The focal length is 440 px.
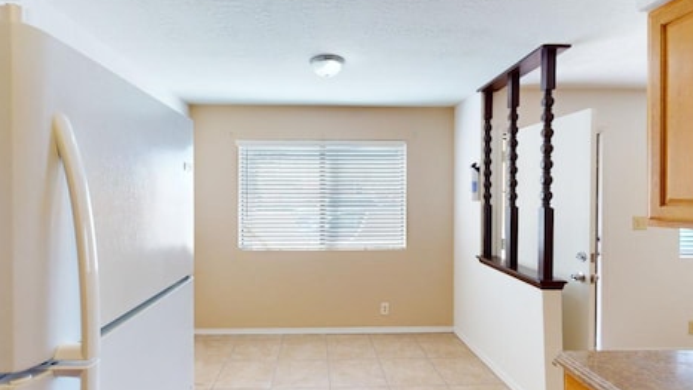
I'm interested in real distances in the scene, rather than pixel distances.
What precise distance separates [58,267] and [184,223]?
0.77m

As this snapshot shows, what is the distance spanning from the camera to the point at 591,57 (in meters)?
2.99

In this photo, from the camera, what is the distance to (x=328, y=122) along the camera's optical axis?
14.5 feet

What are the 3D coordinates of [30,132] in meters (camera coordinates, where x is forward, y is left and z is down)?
(0.68, 0.51, -0.10)

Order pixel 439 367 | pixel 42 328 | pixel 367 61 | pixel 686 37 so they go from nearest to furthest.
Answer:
pixel 42 328, pixel 686 37, pixel 367 61, pixel 439 367

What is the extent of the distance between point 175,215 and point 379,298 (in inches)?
132

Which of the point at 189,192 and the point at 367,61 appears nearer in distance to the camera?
the point at 189,192

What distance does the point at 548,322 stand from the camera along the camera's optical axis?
274cm

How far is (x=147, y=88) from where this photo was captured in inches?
127

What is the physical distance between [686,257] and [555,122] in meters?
1.64

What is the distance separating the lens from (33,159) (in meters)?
0.69

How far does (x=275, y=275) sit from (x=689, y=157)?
356 cm

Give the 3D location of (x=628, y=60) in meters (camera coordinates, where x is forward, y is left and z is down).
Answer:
(3.04, -1.90, -0.91)

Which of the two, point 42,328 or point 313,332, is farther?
point 313,332

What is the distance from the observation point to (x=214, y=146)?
4.35 meters

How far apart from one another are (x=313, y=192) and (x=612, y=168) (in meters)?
2.60

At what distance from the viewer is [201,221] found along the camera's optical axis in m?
4.34

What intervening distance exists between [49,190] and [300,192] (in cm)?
370

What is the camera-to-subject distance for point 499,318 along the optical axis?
3.41 m

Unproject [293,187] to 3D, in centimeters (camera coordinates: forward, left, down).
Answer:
(442, 55, -8)

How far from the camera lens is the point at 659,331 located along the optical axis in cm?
357

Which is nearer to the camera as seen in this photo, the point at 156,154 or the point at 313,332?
the point at 156,154

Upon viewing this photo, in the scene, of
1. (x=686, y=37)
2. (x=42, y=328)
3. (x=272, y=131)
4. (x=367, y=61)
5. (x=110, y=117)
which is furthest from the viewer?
(x=272, y=131)
